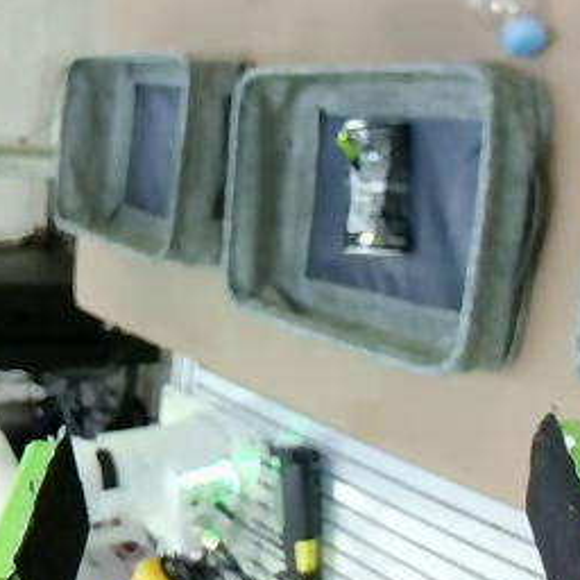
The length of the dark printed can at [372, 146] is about 110 mm.
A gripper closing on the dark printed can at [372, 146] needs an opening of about 51 mm.
